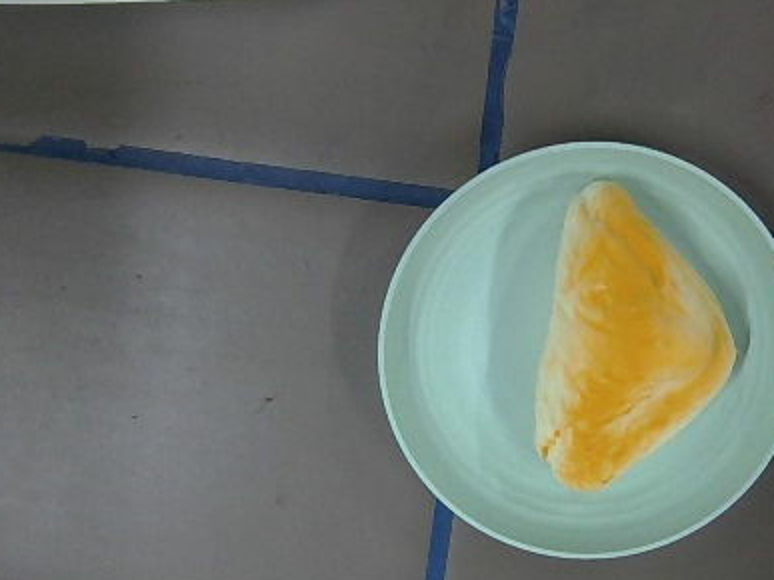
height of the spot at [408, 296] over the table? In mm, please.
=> 16
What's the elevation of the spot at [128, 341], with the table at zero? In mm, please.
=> 0
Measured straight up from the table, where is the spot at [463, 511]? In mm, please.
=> 17
